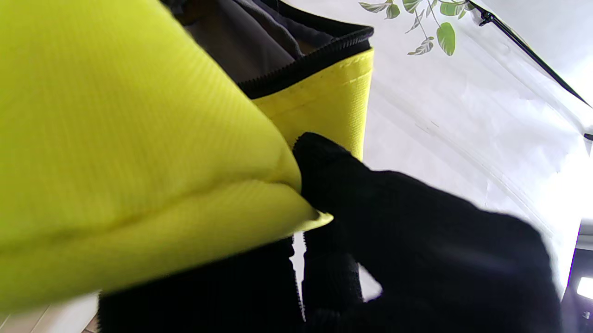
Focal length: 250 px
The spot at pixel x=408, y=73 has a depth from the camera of 67.9 cm.
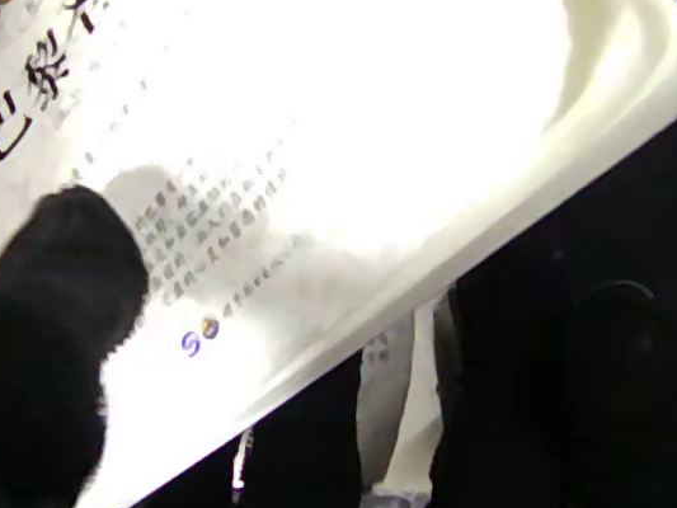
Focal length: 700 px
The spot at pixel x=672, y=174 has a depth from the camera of 13.2 cm.
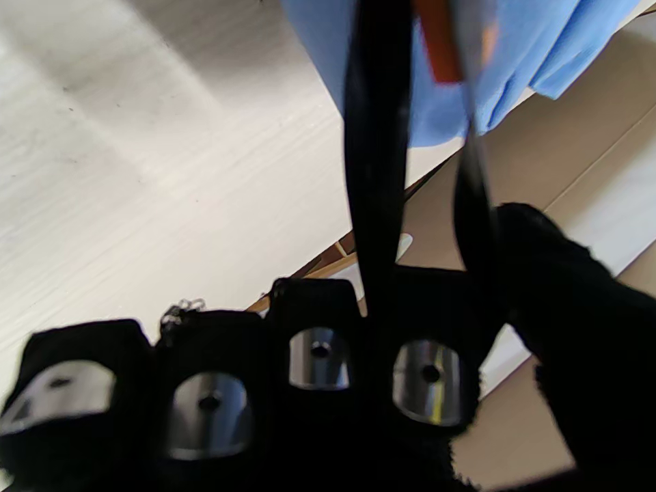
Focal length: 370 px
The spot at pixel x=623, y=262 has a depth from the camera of 35.4 cm.
